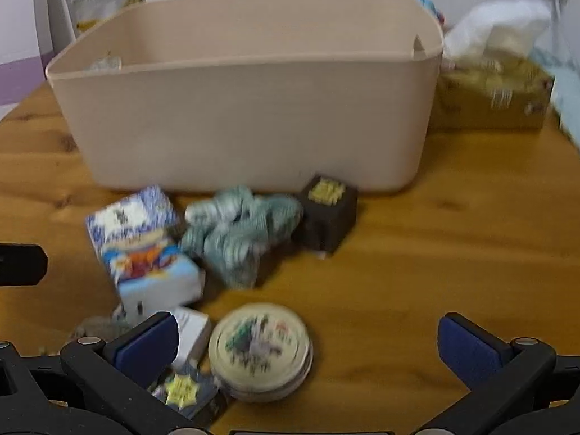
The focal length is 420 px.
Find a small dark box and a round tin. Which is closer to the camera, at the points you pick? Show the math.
Small dark box: pixel (326, 209), depth ~ 26.5 cm
Round tin: pixel (262, 349), depth ~ 20.6 cm
Comparison: 20.6 < 26.5
Closer to the camera: round tin
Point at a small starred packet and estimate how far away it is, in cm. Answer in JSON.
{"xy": [187, 392], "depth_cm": 18.5}
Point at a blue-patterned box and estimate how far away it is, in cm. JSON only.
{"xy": [131, 217], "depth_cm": 27.9}
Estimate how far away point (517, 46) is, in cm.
35.8
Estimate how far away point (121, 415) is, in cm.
6.1
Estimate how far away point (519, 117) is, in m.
0.37
